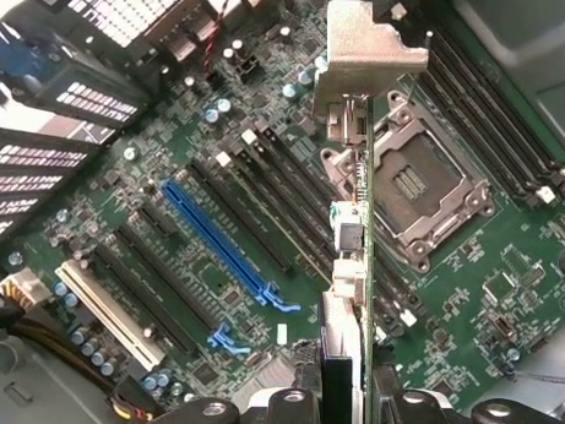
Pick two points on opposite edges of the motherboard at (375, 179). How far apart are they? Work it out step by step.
True size ≈ 30.4 cm
Opposite edges: (152, 393), (496, 64)
Size in pixels = √((496 − 152)² + (393 − 64)²) = 476 px
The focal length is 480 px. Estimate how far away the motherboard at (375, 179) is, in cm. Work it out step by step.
Depth = focal length × true size ÷ size in pixels = 480 × 30.4 ÷ 476 = 30.7 cm
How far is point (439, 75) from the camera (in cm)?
30.2
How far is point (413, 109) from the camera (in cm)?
30.3
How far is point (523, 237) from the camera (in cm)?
31.5
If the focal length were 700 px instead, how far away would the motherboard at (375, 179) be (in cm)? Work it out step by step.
Depth = focal length × true size ÷ size in pixels = 700 × 30.4 ÷ 476 = 44.7 cm
